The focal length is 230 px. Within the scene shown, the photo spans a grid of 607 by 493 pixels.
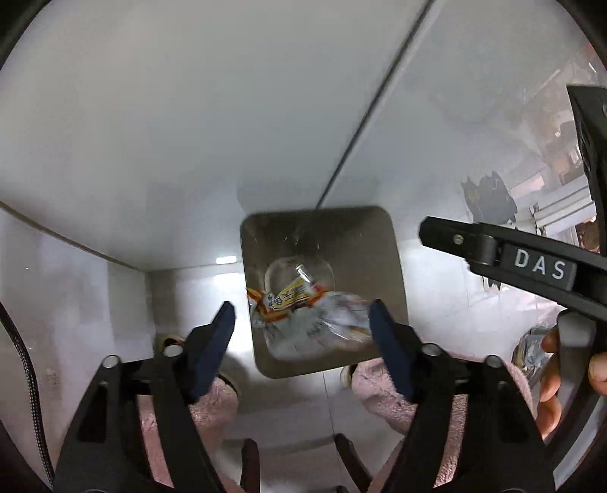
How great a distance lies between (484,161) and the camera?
0.655 ft

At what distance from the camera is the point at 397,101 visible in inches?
4.87

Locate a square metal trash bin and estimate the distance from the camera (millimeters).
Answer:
(382, 243), 289 millimeters

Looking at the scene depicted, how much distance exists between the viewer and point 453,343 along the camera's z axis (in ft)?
2.151

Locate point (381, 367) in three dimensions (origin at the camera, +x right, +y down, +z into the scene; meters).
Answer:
(0.154, 0.246, 0.405)

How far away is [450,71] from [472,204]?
0.373m

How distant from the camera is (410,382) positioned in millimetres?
66

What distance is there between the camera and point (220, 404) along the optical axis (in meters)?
0.342

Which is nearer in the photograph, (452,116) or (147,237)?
(452,116)

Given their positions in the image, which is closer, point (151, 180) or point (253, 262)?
point (151, 180)

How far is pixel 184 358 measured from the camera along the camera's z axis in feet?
0.243

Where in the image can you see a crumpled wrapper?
(303, 314)

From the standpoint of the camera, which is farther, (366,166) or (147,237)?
(147,237)

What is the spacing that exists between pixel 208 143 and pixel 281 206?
0.137 meters

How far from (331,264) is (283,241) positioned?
0.200 feet

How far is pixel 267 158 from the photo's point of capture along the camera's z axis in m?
0.175

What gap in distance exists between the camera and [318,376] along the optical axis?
56.7cm

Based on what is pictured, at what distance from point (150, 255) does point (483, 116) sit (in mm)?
513

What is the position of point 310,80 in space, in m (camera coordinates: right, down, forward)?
(0.004, -0.090, 0.105)
